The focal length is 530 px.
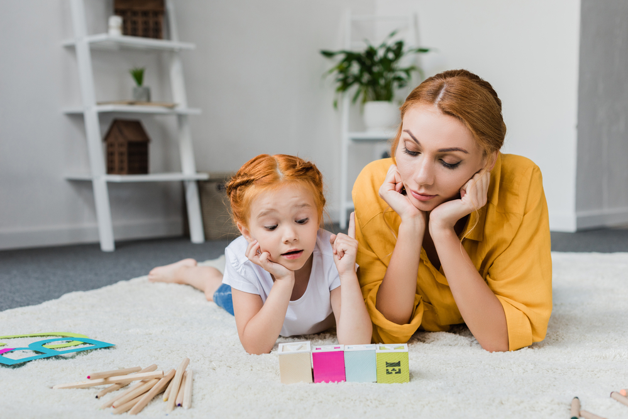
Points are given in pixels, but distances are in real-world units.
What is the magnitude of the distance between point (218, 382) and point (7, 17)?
2.28 m

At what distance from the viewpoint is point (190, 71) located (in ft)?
9.62

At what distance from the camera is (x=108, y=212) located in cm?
240

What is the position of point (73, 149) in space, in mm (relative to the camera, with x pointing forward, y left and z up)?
(2619, 1200, 298)

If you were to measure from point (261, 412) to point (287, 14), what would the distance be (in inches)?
119

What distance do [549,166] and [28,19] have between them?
2.85m

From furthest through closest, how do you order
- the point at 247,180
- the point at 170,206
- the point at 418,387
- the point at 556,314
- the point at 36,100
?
the point at 170,206, the point at 36,100, the point at 556,314, the point at 247,180, the point at 418,387

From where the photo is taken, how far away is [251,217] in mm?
958

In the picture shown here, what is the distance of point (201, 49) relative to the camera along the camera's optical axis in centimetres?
298

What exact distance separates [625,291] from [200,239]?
6.25ft

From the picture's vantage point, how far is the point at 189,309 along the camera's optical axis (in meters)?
1.38

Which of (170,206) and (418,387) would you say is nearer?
(418,387)

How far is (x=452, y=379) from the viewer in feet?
2.76

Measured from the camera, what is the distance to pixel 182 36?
2.91 meters

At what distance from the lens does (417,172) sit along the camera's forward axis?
886 millimetres

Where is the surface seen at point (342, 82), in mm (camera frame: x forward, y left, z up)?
(3342, -184, 807)

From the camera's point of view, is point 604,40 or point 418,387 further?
point 604,40

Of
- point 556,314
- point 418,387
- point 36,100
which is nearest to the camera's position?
point 418,387

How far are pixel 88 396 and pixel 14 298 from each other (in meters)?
0.87

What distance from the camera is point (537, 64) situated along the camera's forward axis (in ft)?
10.1

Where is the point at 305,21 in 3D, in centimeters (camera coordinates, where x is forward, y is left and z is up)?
(343, 5, 123)

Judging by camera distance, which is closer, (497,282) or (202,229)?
(497,282)

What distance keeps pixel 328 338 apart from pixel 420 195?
1.26 ft
